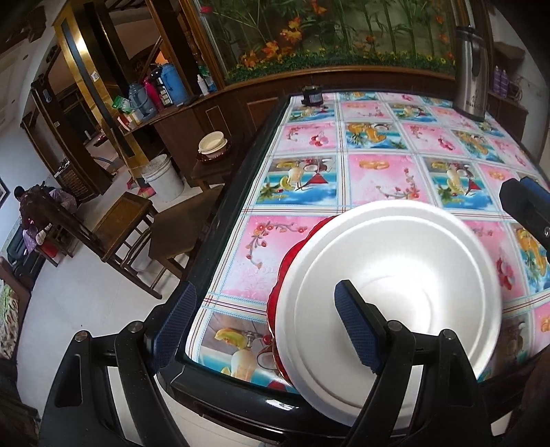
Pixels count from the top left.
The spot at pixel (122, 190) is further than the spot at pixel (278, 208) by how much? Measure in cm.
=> 220.6 centimetres
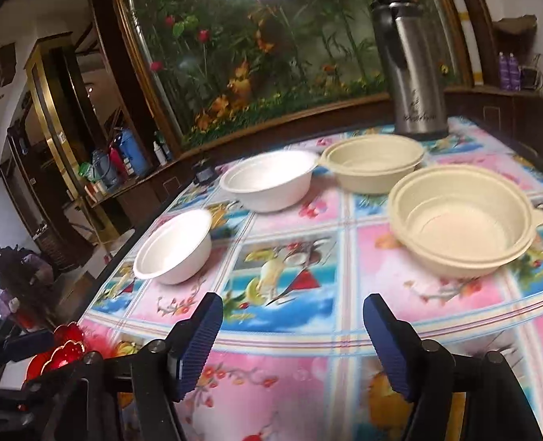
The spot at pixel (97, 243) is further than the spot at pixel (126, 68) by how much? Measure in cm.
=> 208.8 centimetres
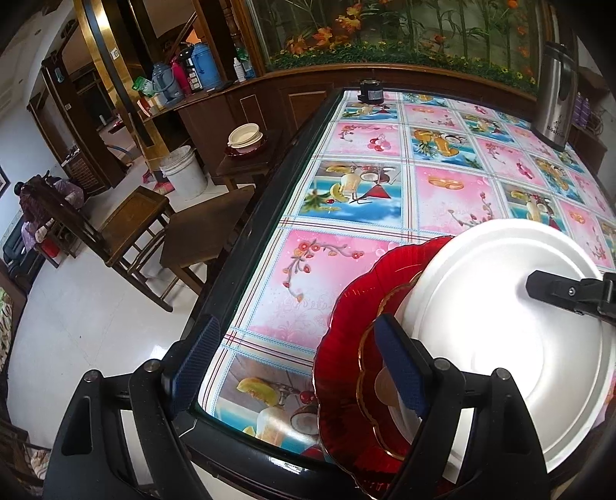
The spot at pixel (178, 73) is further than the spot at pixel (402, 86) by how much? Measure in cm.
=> 66.3 centimetres
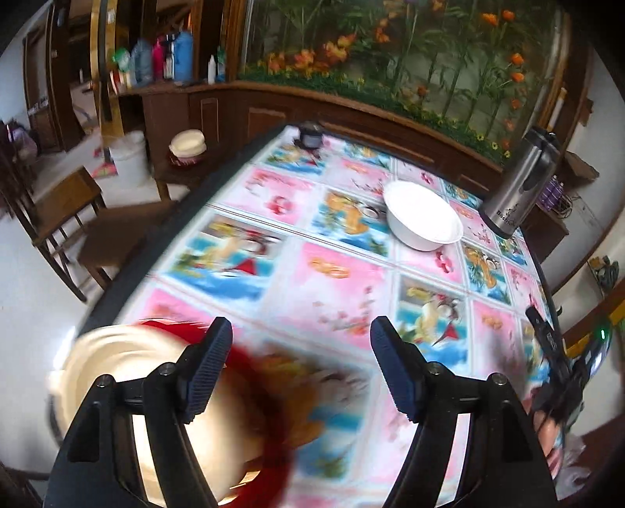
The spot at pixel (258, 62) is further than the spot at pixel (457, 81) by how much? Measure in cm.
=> 21.0 centimetres
